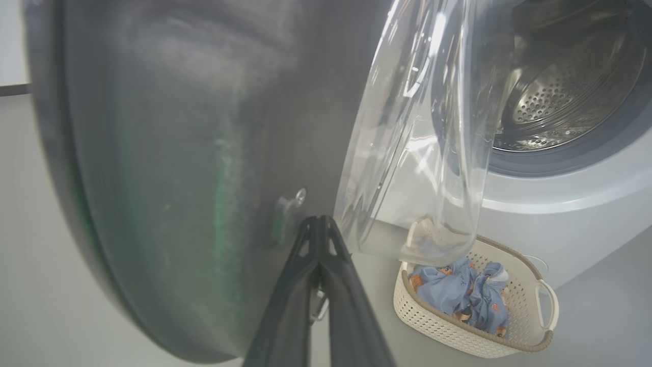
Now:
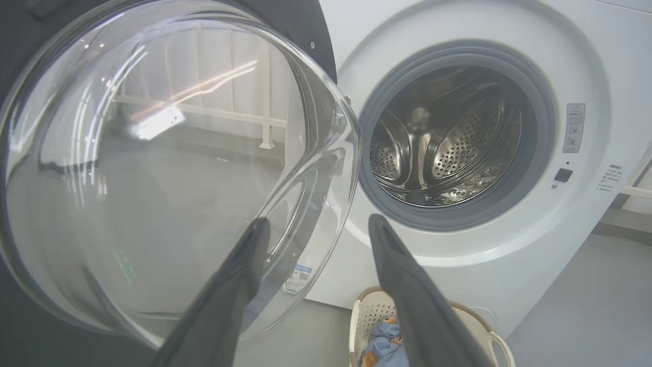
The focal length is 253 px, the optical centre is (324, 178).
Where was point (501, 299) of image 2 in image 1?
[560, 252]
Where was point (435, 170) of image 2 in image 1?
[517, 113]
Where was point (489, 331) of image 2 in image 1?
[538, 279]
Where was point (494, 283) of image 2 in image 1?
[558, 235]
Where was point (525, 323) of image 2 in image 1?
[576, 280]
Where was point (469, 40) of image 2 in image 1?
out of view
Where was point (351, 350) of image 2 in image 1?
[404, 269]
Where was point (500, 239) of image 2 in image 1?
[579, 192]
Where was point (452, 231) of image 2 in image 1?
[526, 177]
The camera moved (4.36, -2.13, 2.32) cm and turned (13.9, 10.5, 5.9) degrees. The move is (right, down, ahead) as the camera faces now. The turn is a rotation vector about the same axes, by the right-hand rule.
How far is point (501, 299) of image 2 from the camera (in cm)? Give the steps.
Same point in image 1: (560, 252)
Lens distortion: too large to triangulate
Depth ≈ 52.9 cm
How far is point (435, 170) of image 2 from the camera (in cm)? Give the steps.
Same point in image 1: (517, 113)
Lens distortion: small
Without the rotation = (517, 113) rotated by (-13.9, -10.5, -5.9) degrees = (443, 165)
Parallax in x = 443 - 435 = 8 px, too small to triangulate
Depth ≈ 75.7 cm
